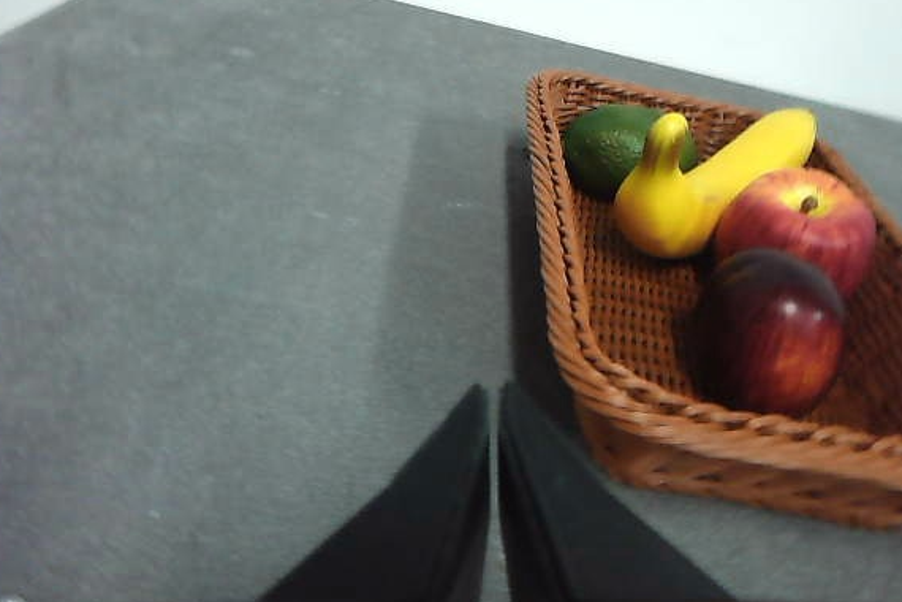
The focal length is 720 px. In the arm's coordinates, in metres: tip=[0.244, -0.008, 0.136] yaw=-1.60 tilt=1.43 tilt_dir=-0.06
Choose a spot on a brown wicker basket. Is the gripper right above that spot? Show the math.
Brown wicker basket: at (720, 445)
Going straight down, the gripper lands: below the image
Error right in the image ≈ 0.085 m
Error up in the image ≈ 0.069 m
Image right, in the arm's axes = (cos(yaw), sin(yaw)) = (cos(-1.60), sin(-1.60)) = (-0.029, -1.000)
Image up, in the arm's axes = (-sin(yaw), cos(yaw)) = (1.000, -0.029)
Move = error right * image right + error up * image up = 0.085 * (-0.029, -1.000) + 0.069 * (1.000, -0.029) = (0.067, -0.087) m
New position = tip + move = (0.244, -0.008) + (0.067, -0.087) = (0.311, -0.095) m
Distance to move = sqrt(0.067^2 + (-0.087)^2) = 0.110 m
Lined up (within 0.02 m)? 0.110 >= 0.02, so no
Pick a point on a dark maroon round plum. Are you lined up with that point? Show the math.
Dark maroon round plum: at (769, 330)
Going straight down, the gripper lands: below the image
Error right in the image ≈ 0.117 m
Error up in the image ≈ 0.125 m
Image right, in the arm's axes = (cos(yaw), sin(yaw)) = (cos(-1.60), sin(-1.60)) = (-0.029, -1.000)
Image up, in the arm's axes = (-sin(yaw), cos(yaw)) = (1.000, -0.029)
Move = error right * image right + error up * image up = 0.117 * (-0.029, -1.000) + 0.125 * (1.000, -0.029) = (0.122, -0.121) m
New position = tip + move = (0.244, -0.008) + (0.122, -0.121) = (0.366, -0.129) m
Distance to move = sqrt(0.122^2 + (-0.121)^2) = 0.172 m
Lined up (within 0.02 m)? 0.172 >= 0.02, so no
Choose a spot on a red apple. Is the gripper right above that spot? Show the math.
Red apple: at (796, 220)
Going straight down, the gripper lands: below the image
Error right in the image ≈ 0.148 m
Error up in the image ≈ 0.195 m
Image right, in the arm's axes = (cos(yaw), sin(yaw)) = (cos(-1.60), sin(-1.60)) = (-0.029, -1.000)
Image up, in the arm's axes = (-sin(yaw), cos(yaw)) = (1.000, -0.029)
Move = error right * image right + error up * image up = 0.148 * (-0.029, -1.000) + 0.195 * (1.000, -0.029) = (0.191, -0.154) m
New position = tip + move = (0.244, -0.008) + (0.191, -0.154) = (0.435, -0.162) m
Distance to move = sqrt(0.191^2 + (-0.154)^2) = 0.245 m
Lined up (within 0.02 m)? 0.245 >= 0.02, so no
